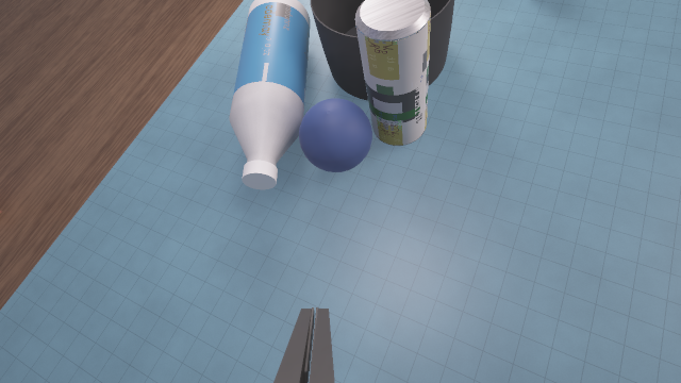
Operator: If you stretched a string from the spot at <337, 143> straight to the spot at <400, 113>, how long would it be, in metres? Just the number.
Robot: 0.060
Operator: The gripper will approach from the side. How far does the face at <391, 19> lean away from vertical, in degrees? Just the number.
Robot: 90
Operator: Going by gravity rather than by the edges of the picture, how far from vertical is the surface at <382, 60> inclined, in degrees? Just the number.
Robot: 0
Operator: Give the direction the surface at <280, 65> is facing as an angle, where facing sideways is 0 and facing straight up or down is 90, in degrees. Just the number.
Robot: 56
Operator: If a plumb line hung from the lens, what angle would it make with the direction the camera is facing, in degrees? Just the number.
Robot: 30
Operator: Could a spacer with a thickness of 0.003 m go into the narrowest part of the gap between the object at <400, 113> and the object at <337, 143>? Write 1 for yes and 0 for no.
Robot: 1
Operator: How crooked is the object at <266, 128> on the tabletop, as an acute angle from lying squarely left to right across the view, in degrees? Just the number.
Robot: 89
